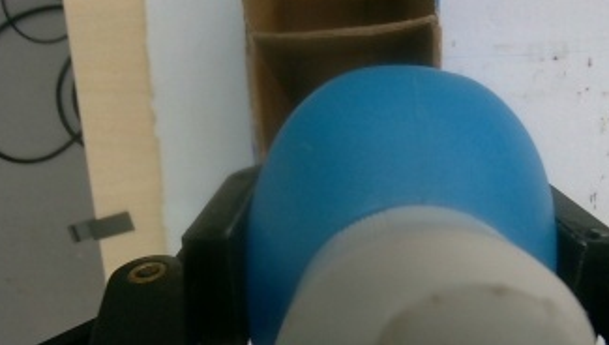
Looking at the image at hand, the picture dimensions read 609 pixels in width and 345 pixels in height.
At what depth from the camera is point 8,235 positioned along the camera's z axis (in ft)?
3.892

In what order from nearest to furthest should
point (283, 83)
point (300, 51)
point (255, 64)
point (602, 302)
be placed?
point (602, 302)
point (255, 64)
point (300, 51)
point (283, 83)

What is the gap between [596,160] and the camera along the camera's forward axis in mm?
358

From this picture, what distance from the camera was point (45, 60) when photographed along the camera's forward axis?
1117 millimetres

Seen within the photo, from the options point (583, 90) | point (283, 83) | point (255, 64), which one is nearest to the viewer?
point (255, 64)

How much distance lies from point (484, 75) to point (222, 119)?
9.66 inches

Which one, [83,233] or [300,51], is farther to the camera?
[83,233]

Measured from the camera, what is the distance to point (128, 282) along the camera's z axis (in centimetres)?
7.3

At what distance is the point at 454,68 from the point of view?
358 mm

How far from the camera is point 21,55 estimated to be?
1122mm

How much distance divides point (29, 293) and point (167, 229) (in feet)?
3.452

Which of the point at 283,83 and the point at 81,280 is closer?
the point at 283,83

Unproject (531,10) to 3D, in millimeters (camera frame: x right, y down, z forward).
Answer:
(201, -144, 345)

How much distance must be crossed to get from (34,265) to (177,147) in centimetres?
104.8

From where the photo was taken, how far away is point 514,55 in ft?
1.154

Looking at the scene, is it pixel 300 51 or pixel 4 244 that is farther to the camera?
pixel 4 244

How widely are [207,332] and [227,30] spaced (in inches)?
13.51

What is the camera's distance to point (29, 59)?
3.676 feet

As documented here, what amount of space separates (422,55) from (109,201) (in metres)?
0.347

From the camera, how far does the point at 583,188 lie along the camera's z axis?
1.190 ft

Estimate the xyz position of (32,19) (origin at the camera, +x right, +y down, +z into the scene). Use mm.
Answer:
(-689, -389, 1107)

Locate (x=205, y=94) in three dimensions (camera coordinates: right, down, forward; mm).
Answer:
(-92, -73, 392)

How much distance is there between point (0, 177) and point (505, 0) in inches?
50.92
